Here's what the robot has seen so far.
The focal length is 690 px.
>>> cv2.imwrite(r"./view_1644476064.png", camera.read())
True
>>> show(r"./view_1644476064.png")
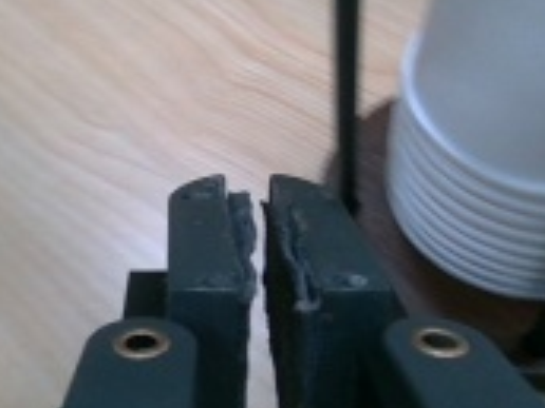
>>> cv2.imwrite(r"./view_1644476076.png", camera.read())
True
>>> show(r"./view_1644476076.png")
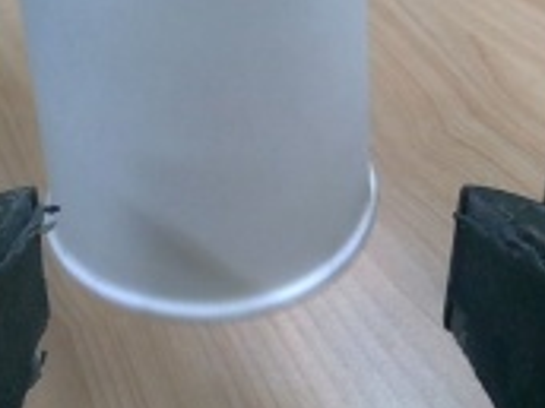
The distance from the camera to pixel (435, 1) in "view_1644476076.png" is 35.2 centimetres.
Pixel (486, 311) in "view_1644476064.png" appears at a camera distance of 19.1 centimetres.
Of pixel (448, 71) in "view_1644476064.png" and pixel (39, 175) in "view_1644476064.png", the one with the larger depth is pixel (39, 175) in "view_1644476064.png".
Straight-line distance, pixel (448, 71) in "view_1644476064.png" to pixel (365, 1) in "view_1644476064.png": 14.4 centimetres.
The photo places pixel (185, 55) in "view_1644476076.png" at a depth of 11.1 centimetres.
